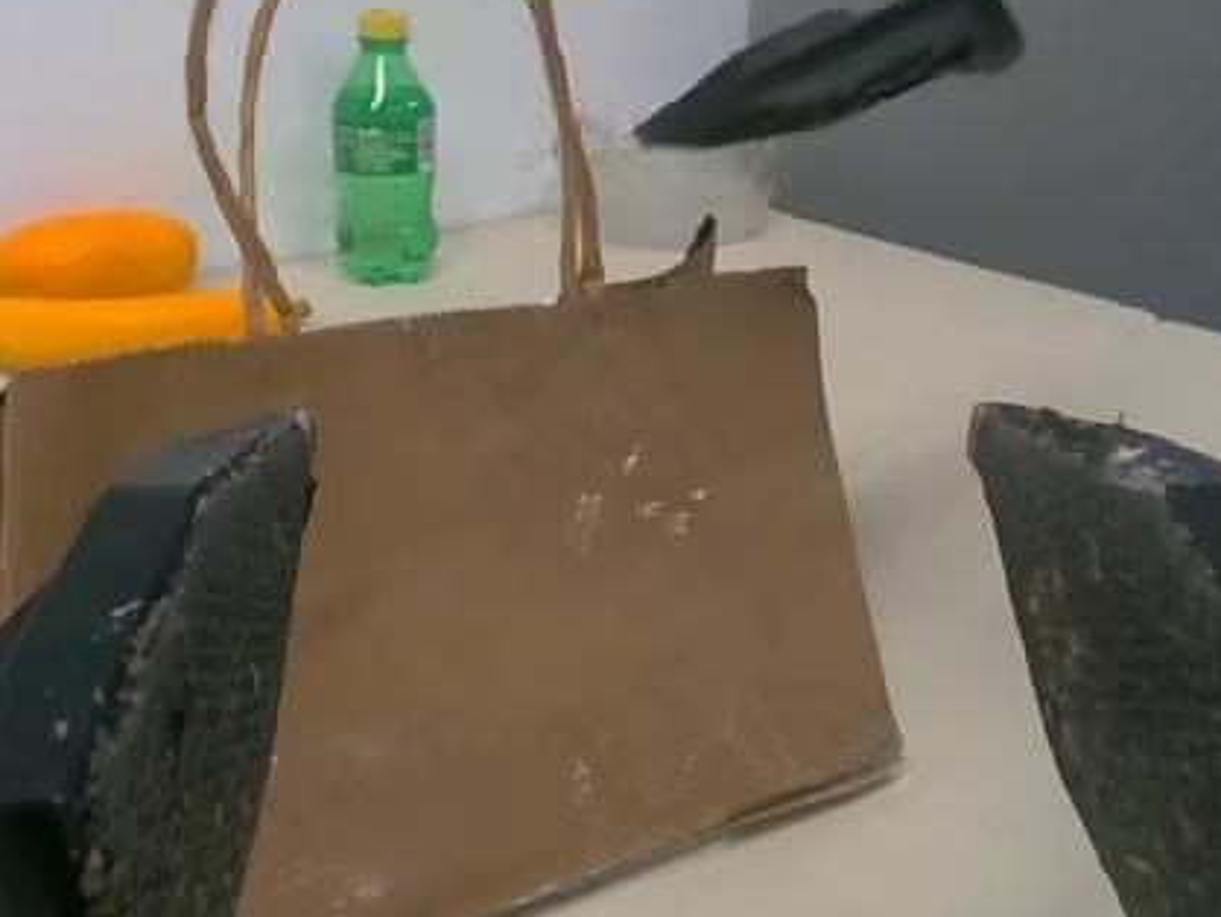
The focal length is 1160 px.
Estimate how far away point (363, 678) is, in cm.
24.6
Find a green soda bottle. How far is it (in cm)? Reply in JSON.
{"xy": [387, 232], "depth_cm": 70.2}
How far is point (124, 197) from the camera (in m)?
0.666
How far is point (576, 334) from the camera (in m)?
0.268
